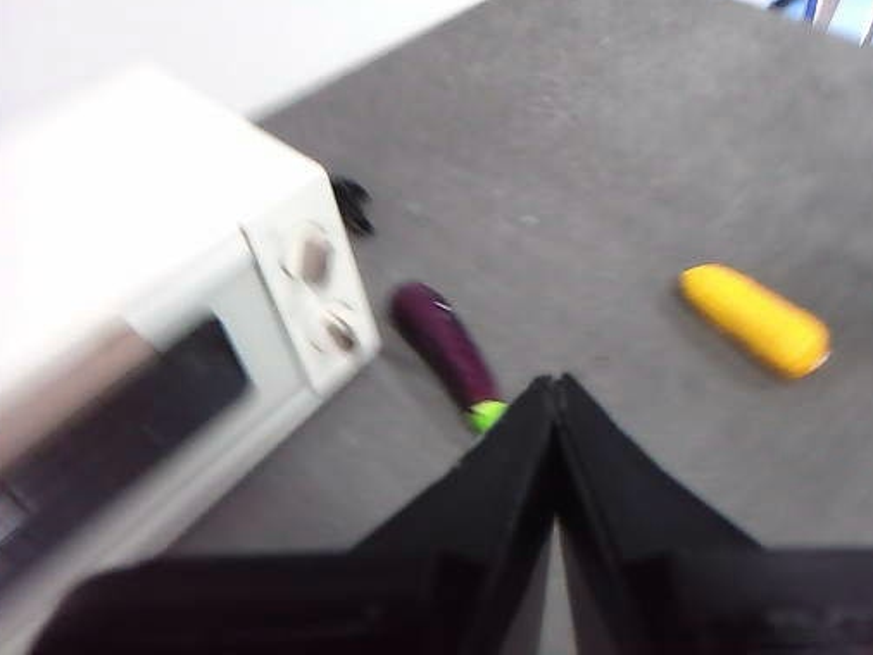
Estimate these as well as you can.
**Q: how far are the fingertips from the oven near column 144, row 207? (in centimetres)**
42.1 centimetres

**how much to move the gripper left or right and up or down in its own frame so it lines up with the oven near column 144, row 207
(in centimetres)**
24.2 centimetres to the left; 7.2 centimetres down

